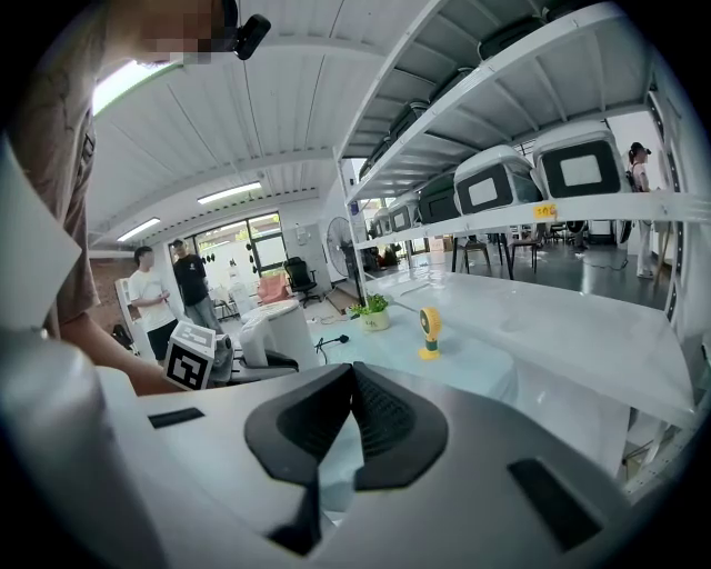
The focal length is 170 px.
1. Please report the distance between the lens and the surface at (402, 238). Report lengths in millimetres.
It's roughly 845 mm from the lens.
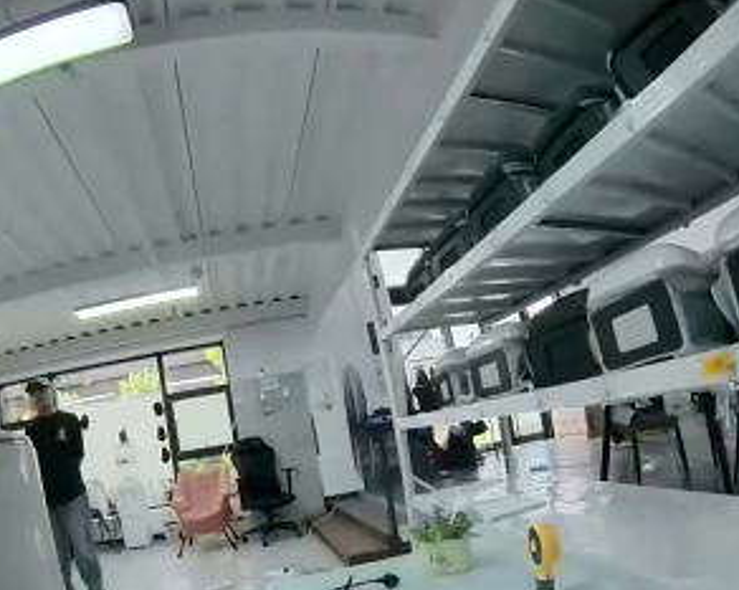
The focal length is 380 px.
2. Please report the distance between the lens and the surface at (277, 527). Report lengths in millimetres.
It's roughly 3516 mm from the lens.
